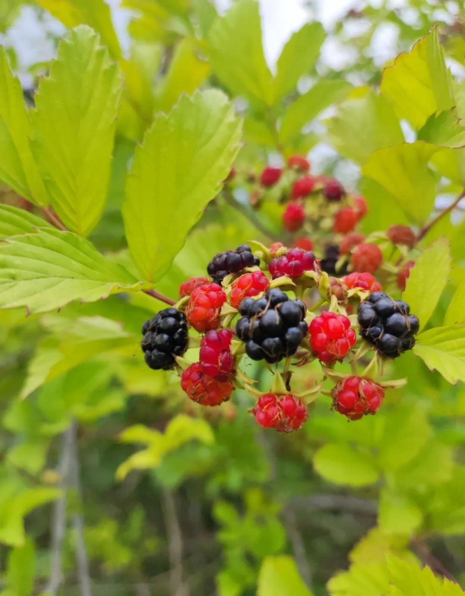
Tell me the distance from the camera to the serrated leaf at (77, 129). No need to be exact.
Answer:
Roughly 5 in.
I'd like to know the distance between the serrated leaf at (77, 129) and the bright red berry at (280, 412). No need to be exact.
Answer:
Straight line: 3 in.
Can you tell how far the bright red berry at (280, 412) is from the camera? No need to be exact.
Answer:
That's 5 in.
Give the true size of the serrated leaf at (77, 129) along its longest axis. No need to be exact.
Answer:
My estimate is 2 in.
